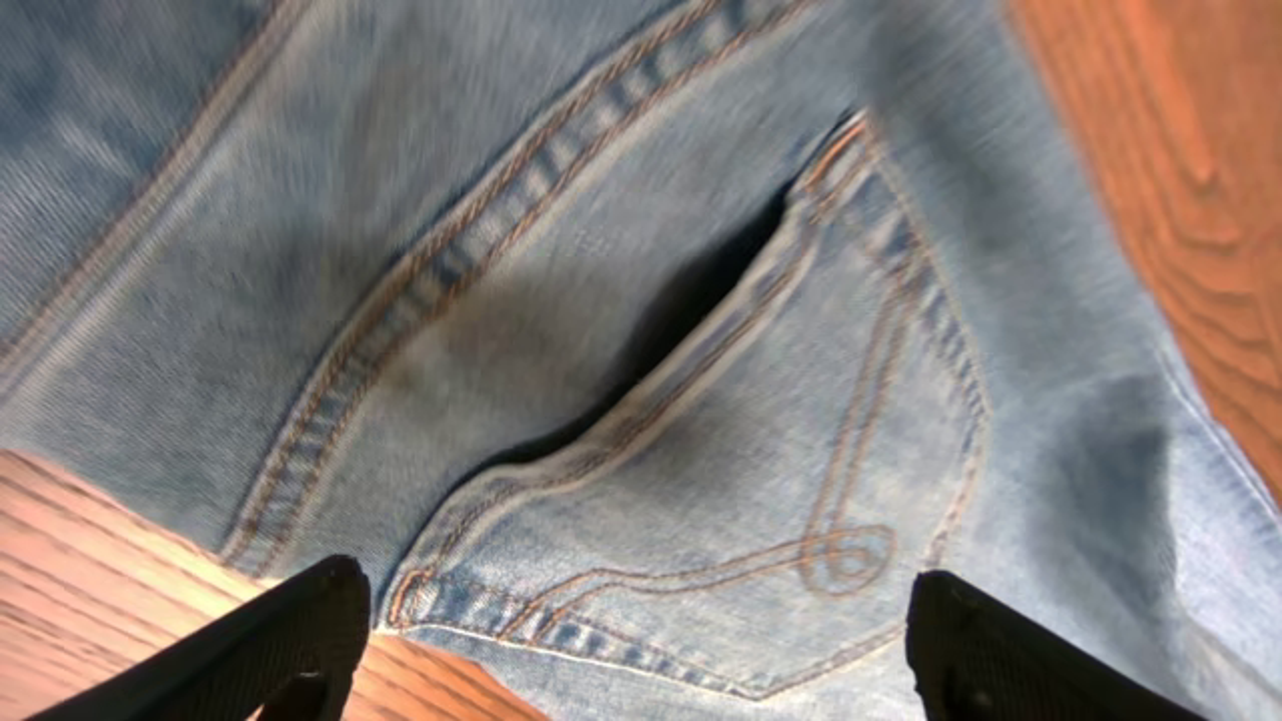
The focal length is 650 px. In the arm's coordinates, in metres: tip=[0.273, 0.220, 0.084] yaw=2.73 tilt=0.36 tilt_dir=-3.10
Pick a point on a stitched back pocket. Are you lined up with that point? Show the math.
Stitched back pocket: at (696, 551)
Going straight down, the gripper lands at: (528, 386)
Offset right in the image: about 0.050 m
Offset up in the image: about -0.060 m
Image right, in the arm's axes = (cos(yaw), sin(yaw)) = (cos(2.73), sin(2.73)) = (-0.916, 0.400)
Image up, in the arm's axes = (-sin(yaw), cos(yaw)) = (-0.400, -0.916)
Move = offset right * image right + offset up * image up = 0.050 * (-0.916, 0.400) + (-0.060) * (-0.400, -0.916) = (-0.022, 0.075) m
Target = tip + move = (0.273, 0.220) + (-0.022, 0.075) = (0.251, 0.295) m
Length of the move = sqrt((-0.022)^2 + 0.075^2) = 0.078 m
Lined up (within 0.02 m)? 0.078 >= 0.02, so no
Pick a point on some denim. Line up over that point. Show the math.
Denim: at (607, 309)
Going straight down, the gripper lands at: (528, 386)
Offset right in the image: about 0.023 m
Offset up in the image: about 0.020 m
Image right, in the arm's axes = (cos(yaw), sin(yaw)) = (cos(2.73), sin(2.73)) = (-0.916, 0.400)
Image up, in the arm's axes = (-sin(yaw), cos(yaw)) = (-0.400, -0.916)
Move = offset right * image right + offset up * image up = 0.023 * (-0.916, 0.400) + 0.020 * (-0.400, -0.916) = (-0.029, -0.009) m
Target = tip + move = (0.273, 0.220) + (-0.029, -0.009) = (0.244, 0.211) m
Length of the move = sqrt((-0.029)^2 + (-0.009)^2) = 0.030 m
Lined up already (within 0.02 m)? 0.030 >= 0.02, so no
